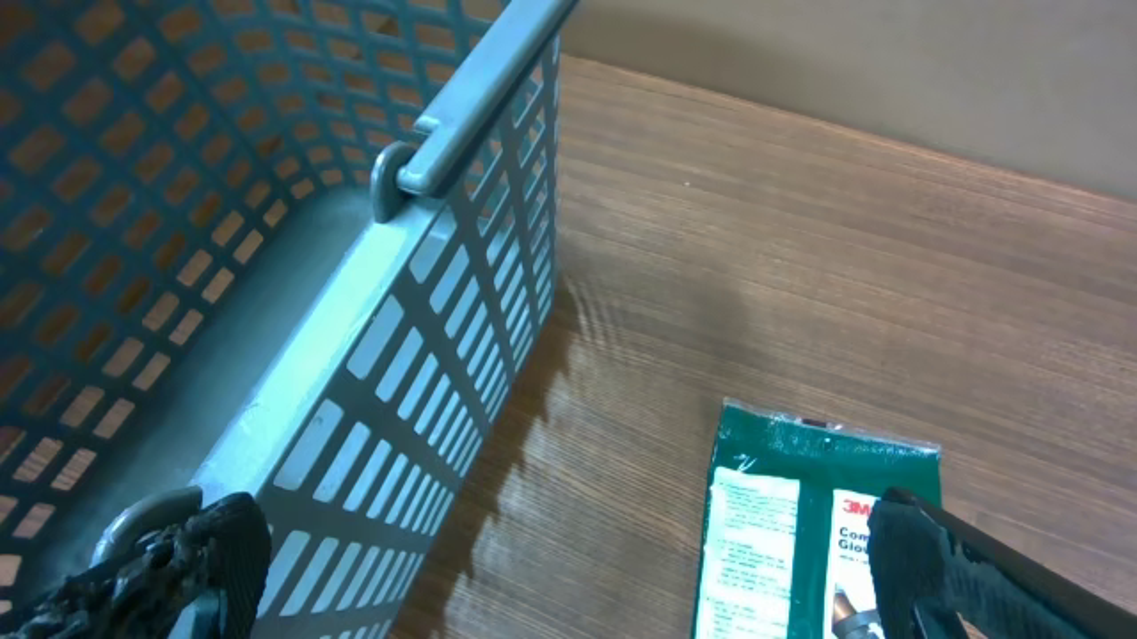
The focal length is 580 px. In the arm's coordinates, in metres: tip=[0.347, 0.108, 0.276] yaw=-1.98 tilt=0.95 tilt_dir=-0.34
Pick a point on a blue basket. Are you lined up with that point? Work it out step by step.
Blue basket: at (269, 267)
Going straight down, the gripper lands at: (613, 599)
Gap right in the image ~ -0.263 m
Gap up in the image ~ 0.232 m
Image right, in the arm's axes = (cos(yaw), sin(yaw)) = (cos(-1.98), sin(-1.98)) = (-0.398, -0.917)
Image up, in the arm's axes = (-sin(yaw), cos(yaw)) = (0.917, -0.398)
Move = gap right * image right + gap up * image up = -0.263 * (-0.398, -0.917) + 0.232 * (0.917, -0.398) = (0.317, 0.149) m
Target = tip + move = (0.347, 0.108) + (0.317, 0.149) = (0.664, 0.257) m
Distance to move = sqrt(0.317**2 + 0.149**2) = 0.350 m
Lined up (within 0.02 m)? 0.350 >= 0.02, so no
